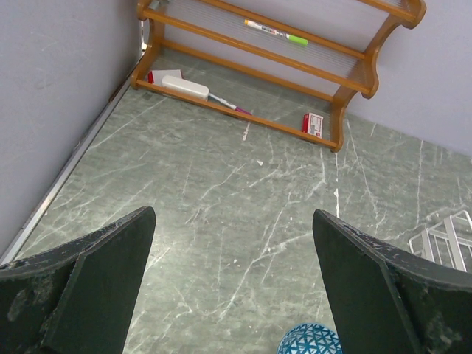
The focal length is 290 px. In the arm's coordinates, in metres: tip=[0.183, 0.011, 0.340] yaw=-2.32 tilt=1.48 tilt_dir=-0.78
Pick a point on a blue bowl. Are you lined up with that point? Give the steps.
Blue bowl: pixel (312, 338)
Spot straight below the gripper: (174, 318)
Error right in the image: about 0.191 m
Error up in the image: about -0.025 m
Image right, in the arm's axes = (cos(yaw), sin(yaw)) = (cos(-2.32), sin(-2.32)) = (-0.681, -0.732)
Image up, in the arm's axes = (-sin(yaw), cos(yaw)) = (0.732, -0.681)
Move = error right * image right + error up * image up = 0.191 * (-0.681, -0.732) + (-0.025) * (0.732, -0.681) = (-0.148, -0.123) m
New position = tip + move = (0.183, 0.011) + (-0.148, -0.123) = (0.035, -0.112) m
Distance to move = sqrt((-0.148)^2 + (-0.123)^2) = 0.192 m
Lined up (within 0.02 m)? 0.192 >= 0.02, so no
